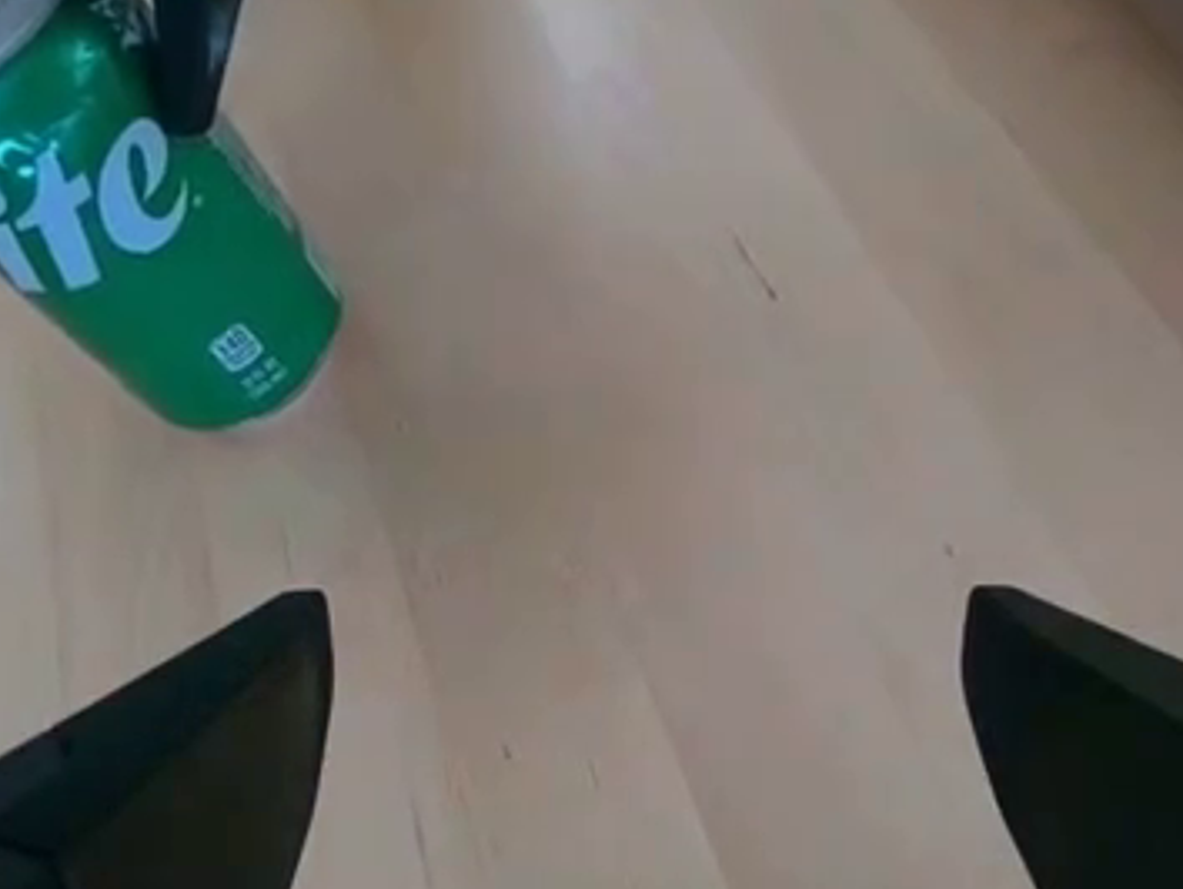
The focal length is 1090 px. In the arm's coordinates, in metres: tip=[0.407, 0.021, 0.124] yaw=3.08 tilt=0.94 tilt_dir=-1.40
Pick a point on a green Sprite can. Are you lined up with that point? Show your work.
Green Sprite can: pixel (128, 218)
Spot straight below the gripper: (796, 863)
Gap right in the image ≈ -0.116 m
Gap up in the image ≈ 0.120 m
Image right, in the arm's axes = (cos(yaw), sin(yaw)) = (cos(3.08), sin(3.08)) = (-0.998, 0.062)
Image up, in the arm's axes = (-sin(yaw), cos(yaw)) = (-0.062, -0.998)
Move = gap right × image right + gap up × image up = -0.116 × (-0.998, 0.062) + 0.120 × (-0.062, -0.998) = (0.108, -0.127) m
Target = tip + move = (0.407, 0.021) + (0.108, -0.127) = (0.515, -0.106) m
Length of the move = √(0.108² + (-0.127)²) = 0.167 m
Lined up (within 0.02 m)? 0.167 ≥ 0.02, so no
